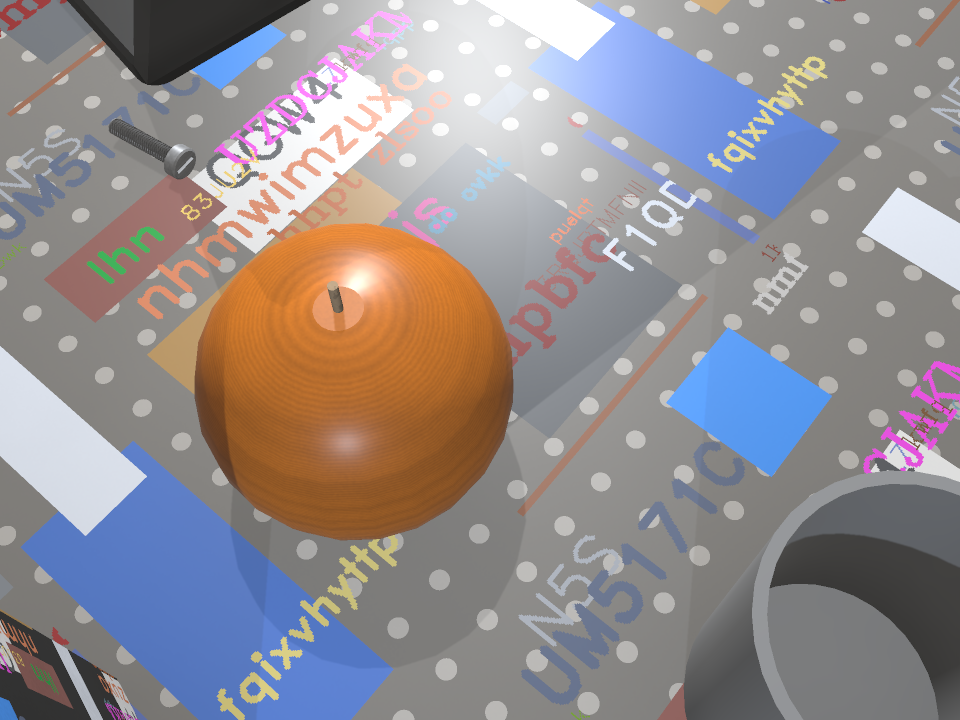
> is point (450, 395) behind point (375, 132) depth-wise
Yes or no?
No.
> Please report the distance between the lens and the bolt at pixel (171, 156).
That's 349 mm.
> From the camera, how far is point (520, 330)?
330 mm or so.
